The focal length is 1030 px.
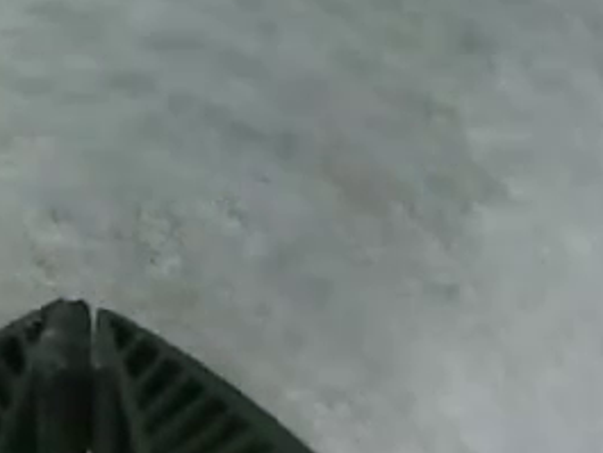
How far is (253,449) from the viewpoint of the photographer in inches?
4.17

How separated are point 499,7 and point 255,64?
0.059m

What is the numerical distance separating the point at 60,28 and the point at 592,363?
0.162 metres

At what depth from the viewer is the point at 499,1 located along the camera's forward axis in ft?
0.831

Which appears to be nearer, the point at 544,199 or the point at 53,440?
the point at 53,440

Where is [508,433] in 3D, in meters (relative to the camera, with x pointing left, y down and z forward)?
(-0.053, 0.054, 0.290)

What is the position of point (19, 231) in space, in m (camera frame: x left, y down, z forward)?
(0.068, 0.002, 0.246)

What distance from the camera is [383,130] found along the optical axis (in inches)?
10.13

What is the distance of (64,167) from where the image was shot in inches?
9.58

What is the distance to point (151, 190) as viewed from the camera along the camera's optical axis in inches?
9.83

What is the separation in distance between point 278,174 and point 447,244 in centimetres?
4.7

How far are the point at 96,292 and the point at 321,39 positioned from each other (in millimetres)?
83

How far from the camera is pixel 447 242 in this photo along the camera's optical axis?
270 millimetres

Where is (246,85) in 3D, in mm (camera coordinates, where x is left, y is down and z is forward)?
(13, -34, 247)

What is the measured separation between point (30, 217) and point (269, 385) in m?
0.076

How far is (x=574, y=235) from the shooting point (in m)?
0.276

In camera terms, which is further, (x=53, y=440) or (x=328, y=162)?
(x=328, y=162)

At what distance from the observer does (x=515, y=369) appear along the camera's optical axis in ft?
0.933

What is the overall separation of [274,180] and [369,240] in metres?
0.029

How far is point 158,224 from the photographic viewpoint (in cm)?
25.3
